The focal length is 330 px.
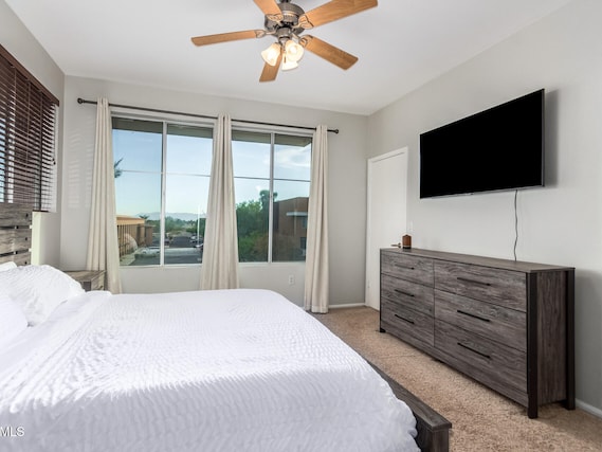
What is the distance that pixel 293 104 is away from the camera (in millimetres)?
4242

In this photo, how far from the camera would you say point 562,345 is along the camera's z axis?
7.02 feet

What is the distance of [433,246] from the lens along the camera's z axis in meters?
3.46

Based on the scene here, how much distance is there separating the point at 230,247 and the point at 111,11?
7.95ft

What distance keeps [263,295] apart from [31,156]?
2357 mm

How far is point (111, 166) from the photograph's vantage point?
11.3ft

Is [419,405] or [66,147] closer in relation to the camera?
[419,405]

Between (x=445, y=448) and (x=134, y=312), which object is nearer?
(x=445, y=448)

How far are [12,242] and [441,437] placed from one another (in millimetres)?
2774

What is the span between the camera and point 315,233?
14.0ft

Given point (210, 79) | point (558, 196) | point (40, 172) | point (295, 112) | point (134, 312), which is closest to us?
point (134, 312)

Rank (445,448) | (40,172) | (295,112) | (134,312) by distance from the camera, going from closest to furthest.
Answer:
(445,448) → (134,312) → (40,172) → (295,112)

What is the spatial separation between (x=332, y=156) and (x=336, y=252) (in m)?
1.32

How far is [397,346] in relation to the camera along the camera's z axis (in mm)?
3152

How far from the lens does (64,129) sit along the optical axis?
3.36 meters

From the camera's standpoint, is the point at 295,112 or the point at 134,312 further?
the point at 295,112

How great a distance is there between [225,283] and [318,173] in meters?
1.82

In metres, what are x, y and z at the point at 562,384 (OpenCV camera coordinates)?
(1.65, 1.00, 2.14)

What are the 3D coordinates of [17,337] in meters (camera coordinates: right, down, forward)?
(-1.23, 0.48, 1.36)

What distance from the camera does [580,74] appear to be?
7.28ft

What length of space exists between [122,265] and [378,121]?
3.67 metres

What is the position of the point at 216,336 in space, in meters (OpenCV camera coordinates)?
(-0.39, 0.51, 1.50)

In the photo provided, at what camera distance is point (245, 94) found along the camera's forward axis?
393 centimetres
